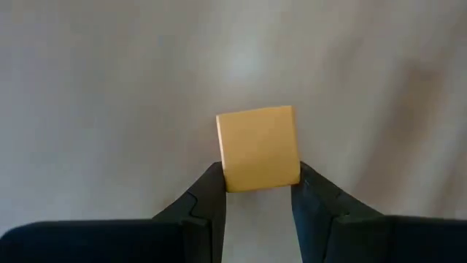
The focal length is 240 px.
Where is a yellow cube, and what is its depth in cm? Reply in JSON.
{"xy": [257, 131], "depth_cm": 8.9}
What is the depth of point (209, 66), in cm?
12.3
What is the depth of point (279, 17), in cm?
13.0
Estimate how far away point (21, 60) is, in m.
0.105
